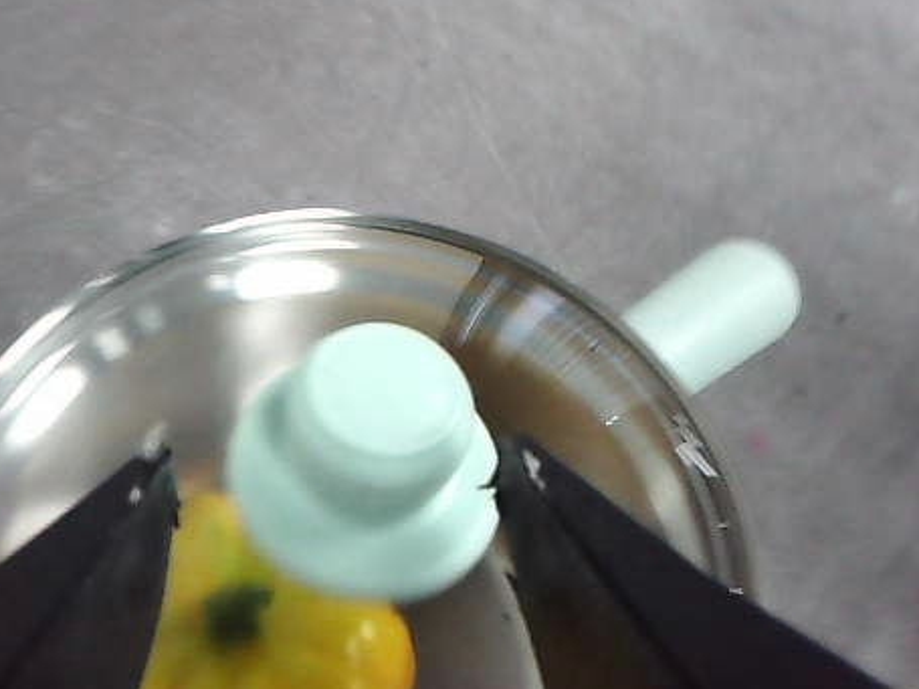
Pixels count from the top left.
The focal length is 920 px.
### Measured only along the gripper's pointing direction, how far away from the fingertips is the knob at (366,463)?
1.8 cm.

